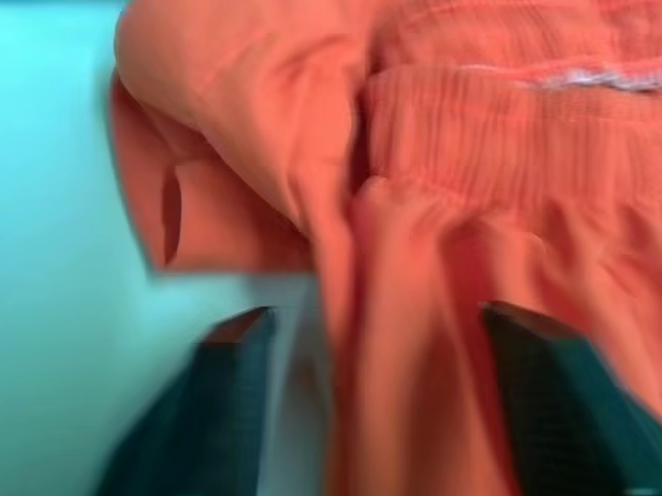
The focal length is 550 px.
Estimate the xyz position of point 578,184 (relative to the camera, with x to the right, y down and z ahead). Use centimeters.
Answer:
(6.4, -1.6, 13.8)

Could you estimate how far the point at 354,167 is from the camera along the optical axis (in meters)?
0.13

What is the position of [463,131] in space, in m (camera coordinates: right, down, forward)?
(0.033, -0.029, 0.135)

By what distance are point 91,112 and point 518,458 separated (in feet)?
0.36

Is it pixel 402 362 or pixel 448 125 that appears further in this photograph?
pixel 448 125

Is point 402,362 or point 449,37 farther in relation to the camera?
point 449,37

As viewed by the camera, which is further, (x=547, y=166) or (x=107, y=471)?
(x=547, y=166)

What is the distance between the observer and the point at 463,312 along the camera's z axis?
0.11 meters

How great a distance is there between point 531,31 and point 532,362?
117mm

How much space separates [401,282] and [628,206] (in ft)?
0.24

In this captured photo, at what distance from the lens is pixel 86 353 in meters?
0.10

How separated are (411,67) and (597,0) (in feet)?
0.26

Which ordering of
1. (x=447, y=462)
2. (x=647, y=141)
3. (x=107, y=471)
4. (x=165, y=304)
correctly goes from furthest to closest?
(x=647, y=141), (x=165, y=304), (x=447, y=462), (x=107, y=471)

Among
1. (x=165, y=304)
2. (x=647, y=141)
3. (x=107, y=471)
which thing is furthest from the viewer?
(x=647, y=141)

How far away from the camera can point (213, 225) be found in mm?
120

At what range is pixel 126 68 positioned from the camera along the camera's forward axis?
0.397 ft

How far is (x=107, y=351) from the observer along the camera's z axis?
0.343 feet

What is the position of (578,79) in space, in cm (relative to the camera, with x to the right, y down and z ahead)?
(7.1, -4.8, 15.5)

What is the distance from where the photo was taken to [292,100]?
0.400 feet

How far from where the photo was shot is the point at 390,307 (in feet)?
0.34

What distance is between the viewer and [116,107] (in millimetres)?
120

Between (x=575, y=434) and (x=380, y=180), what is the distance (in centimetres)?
7.2

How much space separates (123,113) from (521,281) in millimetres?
94
